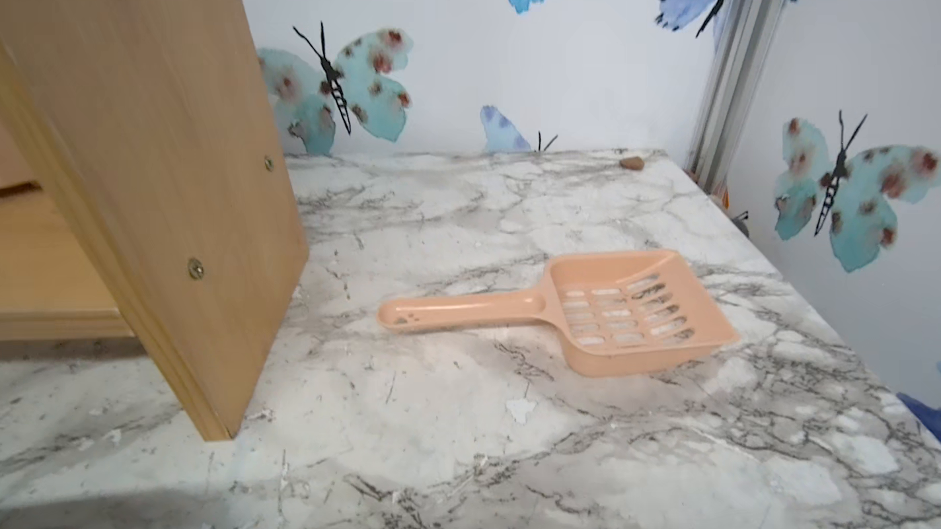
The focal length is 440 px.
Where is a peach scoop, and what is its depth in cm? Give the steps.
Pixel: (606, 315)
Endpoints: (385, 328), (718, 307)
Size in pixels = √((718 − 385)² + (328 − 307)²) = 334 px
Physical size ≈ 19.2 cm
Depth = focal length × physical size / size in pixels = 440 × 19.2 / 334 = 25.3 cm
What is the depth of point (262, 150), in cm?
24.0
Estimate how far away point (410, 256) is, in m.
0.320
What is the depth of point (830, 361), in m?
0.273
